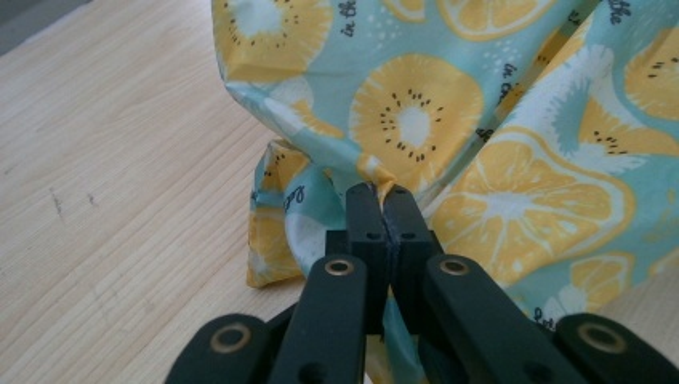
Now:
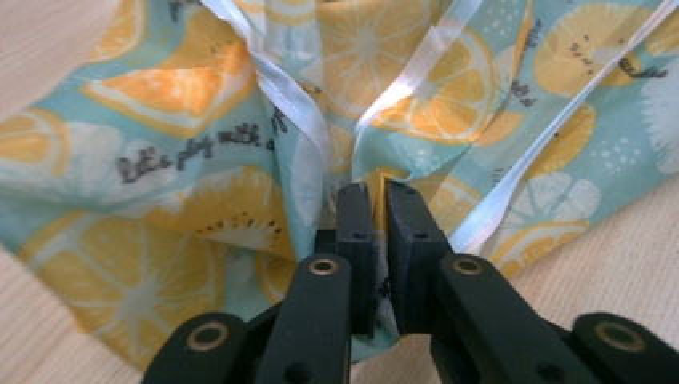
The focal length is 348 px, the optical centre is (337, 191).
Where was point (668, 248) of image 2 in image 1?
out of view
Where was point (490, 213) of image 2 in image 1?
moved
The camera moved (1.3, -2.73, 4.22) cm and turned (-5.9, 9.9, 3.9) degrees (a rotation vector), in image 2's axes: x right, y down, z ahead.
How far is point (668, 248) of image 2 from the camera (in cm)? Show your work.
In image 1: out of view, so can't triangulate
Depth ~ 12.2 cm
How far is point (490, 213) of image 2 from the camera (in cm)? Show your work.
In image 1: it moved, so can't triangulate
Depth ~ 9.8 cm
